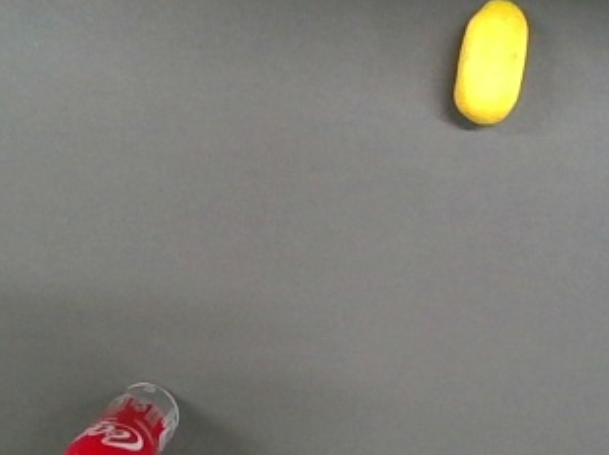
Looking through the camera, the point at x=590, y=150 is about 22.1 in away.
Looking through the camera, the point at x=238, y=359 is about 23.7 in away.
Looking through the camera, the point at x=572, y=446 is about 23.7 in away.
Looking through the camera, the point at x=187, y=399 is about 24.0 in away.
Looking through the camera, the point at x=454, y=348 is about 23.3 in away.
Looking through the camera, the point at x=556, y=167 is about 22.2 in away.
